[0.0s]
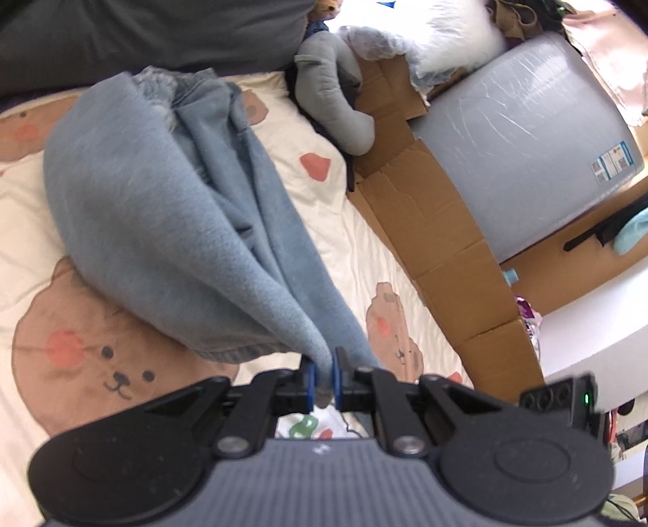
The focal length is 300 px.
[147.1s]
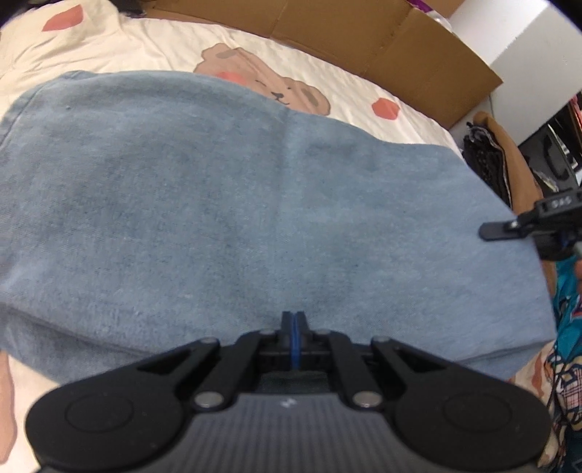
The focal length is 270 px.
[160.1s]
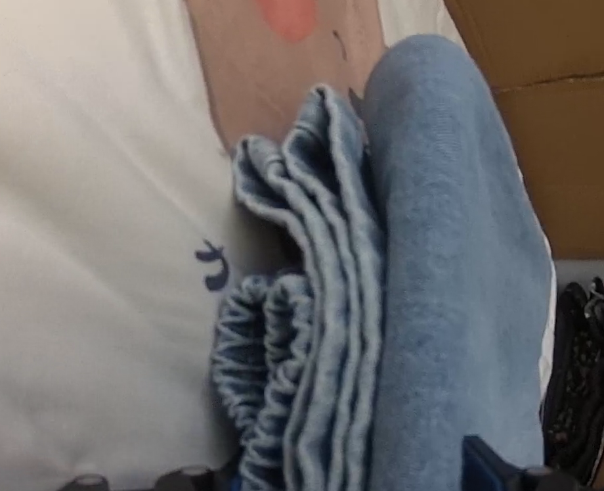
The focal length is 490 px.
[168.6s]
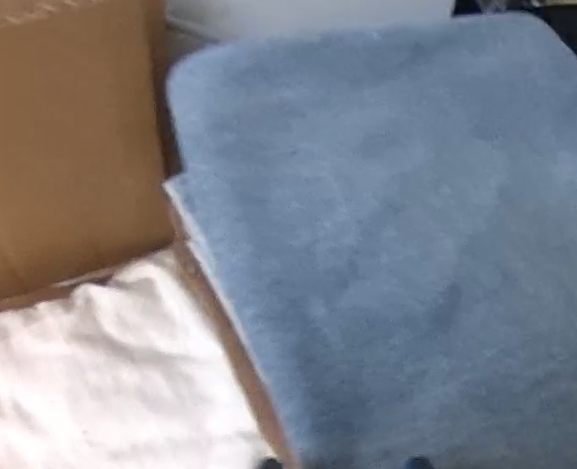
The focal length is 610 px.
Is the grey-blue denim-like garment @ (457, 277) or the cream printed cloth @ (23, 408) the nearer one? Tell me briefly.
The grey-blue denim-like garment is closest.
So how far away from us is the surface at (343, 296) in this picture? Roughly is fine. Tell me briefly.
212 millimetres from the camera.
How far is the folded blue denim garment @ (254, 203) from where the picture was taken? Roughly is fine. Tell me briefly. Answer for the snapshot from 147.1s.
Looks like 191 millimetres.
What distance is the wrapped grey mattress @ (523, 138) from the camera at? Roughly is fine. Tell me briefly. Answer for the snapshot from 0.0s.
549 millimetres or so.
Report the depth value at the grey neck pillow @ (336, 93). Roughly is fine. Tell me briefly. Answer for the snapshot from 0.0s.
The camera is 524 millimetres from the grey neck pillow @ (336, 93).
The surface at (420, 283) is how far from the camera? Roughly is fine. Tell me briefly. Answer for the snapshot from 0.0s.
Roughly 745 millimetres from the viewpoint.
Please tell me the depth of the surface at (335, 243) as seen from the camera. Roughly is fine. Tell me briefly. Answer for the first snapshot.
The camera is 546 millimetres from the surface at (335, 243).
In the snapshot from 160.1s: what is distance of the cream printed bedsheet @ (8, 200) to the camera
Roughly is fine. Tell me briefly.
Its depth is about 94 millimetres.
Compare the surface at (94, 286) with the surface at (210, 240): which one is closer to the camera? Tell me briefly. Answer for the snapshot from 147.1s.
That would be the surface at (94, 286).
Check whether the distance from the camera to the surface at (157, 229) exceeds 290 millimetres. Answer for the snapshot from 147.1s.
no
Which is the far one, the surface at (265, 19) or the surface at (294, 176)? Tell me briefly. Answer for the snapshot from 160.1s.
Probably the surface at (265, 19).
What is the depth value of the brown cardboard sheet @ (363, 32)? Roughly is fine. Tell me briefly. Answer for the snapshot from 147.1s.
That's 365 millimetres.
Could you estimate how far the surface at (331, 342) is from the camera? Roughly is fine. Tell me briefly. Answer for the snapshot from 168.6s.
Its depth is about 200 millimetres.
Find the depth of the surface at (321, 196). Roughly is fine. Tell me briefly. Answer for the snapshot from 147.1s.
218 millimetres or so.
